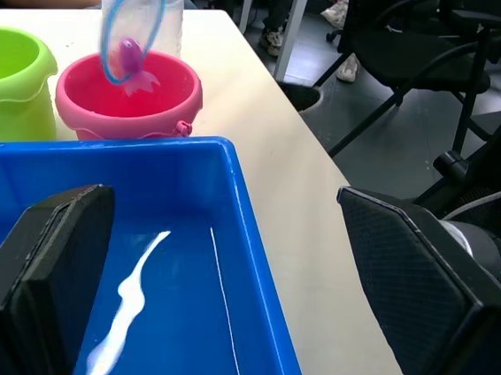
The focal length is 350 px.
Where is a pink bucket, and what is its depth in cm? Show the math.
Pixel: (87, 111)
Edge pixels: (55, 99), (200, 92)
Size in the image = √((200 − 55)² + (99 − 92)²) = 145 px
Real size ≈ 10.6 cm
Distance from the camera = focal length × real size ÷ size in the image = 350 × 10.6 ÷ 145 = 25.6 cm
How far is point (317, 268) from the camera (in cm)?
26.5
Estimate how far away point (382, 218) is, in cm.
7.4
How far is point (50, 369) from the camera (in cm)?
6.3
